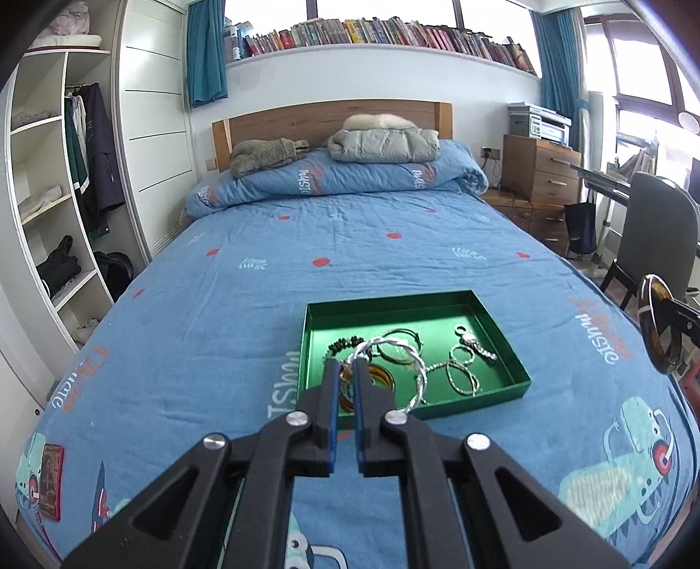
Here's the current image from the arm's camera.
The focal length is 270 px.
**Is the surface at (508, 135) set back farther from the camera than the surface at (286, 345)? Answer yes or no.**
Yes

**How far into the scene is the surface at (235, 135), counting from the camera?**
56.4 inches

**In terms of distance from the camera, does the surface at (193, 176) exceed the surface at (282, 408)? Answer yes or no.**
Yes

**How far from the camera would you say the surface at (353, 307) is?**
18.1 inches

